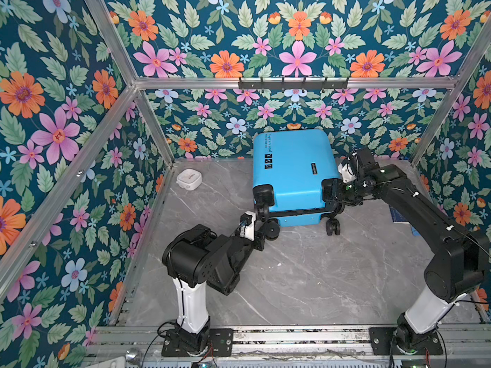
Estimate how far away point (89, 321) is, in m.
0.76
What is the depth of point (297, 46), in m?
0.86
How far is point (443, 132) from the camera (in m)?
1.06
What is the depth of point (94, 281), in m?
0.78
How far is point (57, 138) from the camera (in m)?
0.65
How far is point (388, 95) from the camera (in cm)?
100.7
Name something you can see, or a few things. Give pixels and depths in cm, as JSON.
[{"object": "white round device", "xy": [190, 179], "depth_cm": 110.3}, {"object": "black coat hook rail", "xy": [326, 84], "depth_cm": 92.7}, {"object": "aluminium base rail", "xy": [306, 343], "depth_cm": 75.8}]
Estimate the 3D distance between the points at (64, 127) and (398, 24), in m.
1.01
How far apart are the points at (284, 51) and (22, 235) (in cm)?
85.6
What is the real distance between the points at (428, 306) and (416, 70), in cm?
78.9
